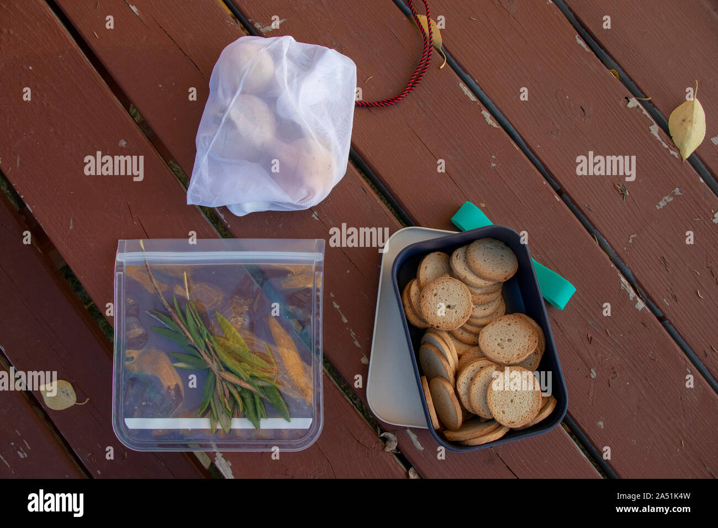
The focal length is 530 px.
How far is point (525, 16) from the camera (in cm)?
56.2
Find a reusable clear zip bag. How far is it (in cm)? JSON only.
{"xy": [218, 344], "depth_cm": 53.6}
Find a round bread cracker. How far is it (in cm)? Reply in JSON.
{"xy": [514, 397], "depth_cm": 47.9}
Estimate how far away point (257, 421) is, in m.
0.536
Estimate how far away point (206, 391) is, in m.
0.536
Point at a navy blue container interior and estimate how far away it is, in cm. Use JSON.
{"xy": [514, 301], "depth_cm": 52.8}
